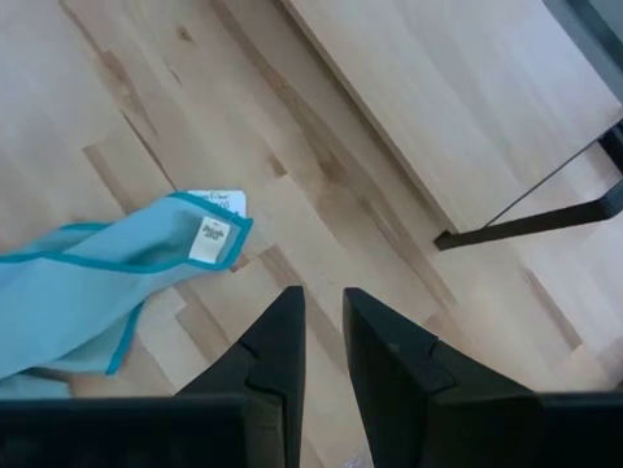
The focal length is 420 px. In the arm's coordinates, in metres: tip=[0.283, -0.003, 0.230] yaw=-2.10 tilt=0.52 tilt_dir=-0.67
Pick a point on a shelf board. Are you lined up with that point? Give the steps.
Shelf board: at (451, 117)
Where the gripper would land: (281, 301)
Offset right in the image ≈ 0.139 m
Offset up in the image ≈ 0.154 m
Image right, in the arm's axes = (cos(yaw), sin(yaw)) = (cos(-2.10), sin(-2.10)) = (-0.505, -0.863)
Image up, in the arm's axes = (-sin(yaw), cos(yaw)) = (0.863, -0.505)
Move = offset right · image right + offset up · image up = 0.139 · (-0.505, -0.863) + 0.154 · (0.863, -0.505) = (0.063, -0.198) m
Target = tip + move = (0.283, -0.003) + (0.063, -0.198) = (0.346, -0.201) m
Length of the move = √(0.063² + (-0.198)²) = 0.208 m
Lined up (within 0.02 m)? 0.208 ≥ 0.02, so no
